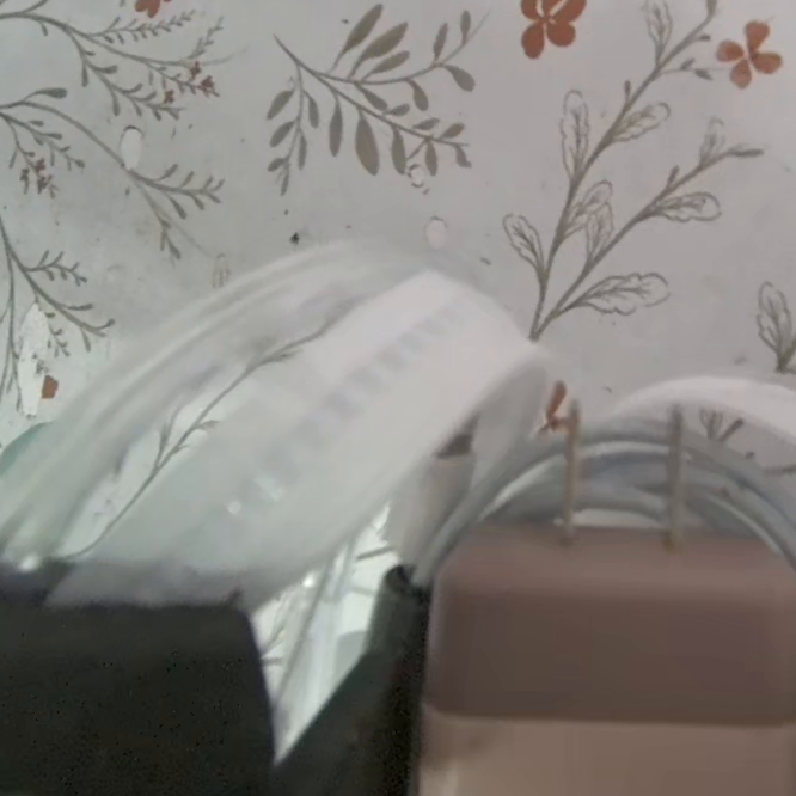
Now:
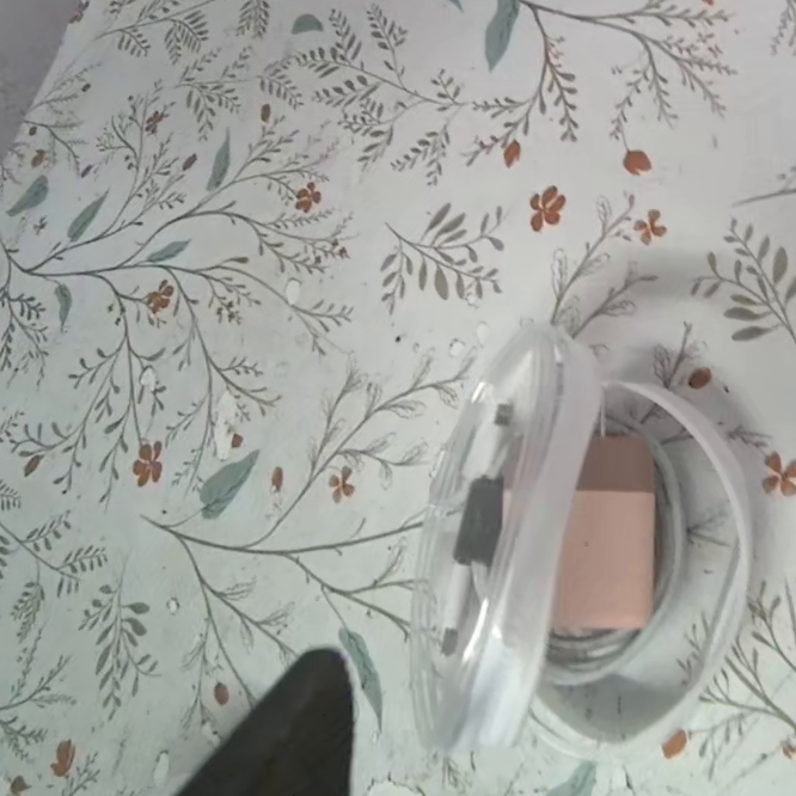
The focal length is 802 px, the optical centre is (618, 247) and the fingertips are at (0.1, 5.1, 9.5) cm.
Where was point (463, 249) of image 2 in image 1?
[403, 86]
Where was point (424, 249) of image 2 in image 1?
[339, 84]
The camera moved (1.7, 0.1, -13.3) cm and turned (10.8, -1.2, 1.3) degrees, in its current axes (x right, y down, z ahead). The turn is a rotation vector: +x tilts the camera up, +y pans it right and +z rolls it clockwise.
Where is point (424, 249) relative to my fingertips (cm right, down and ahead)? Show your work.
In image 1: (339, 84)
Lens distortion: small
Without the rotation = (339, 84) rotated by (-10.8, 1.2, -1.3) degrees = (361, 244)
Shift in x = 361 − 424 = -63 px
Pixels from centre = 361 − 618 = -257 px
Depth = (focal length × move right − pixels from centre × move ahead) / shift = (802 × 1.7 − (-257) × (-13.3)) / (-63) = (1363.4 − 3418.1) / (-63) = -2054.7 / (-63) = 32.6 cm
Right of the camera = (x − centre x) × depth / focal length = (424 − 618) × 32.6 / 802 = -7.9 cm
Down from the camera = (y − centre y) × depth / focal length = (249 − 247) × 32.6 / 802 = 0.1 cm
From the fingertips = (right, down, depth) − fingertips = (-7.9, 0.1, 32.6) − (0.1, 5.1, 9.5) = (-8.0, -5.0, 23.1) cm
Between the fingers? no
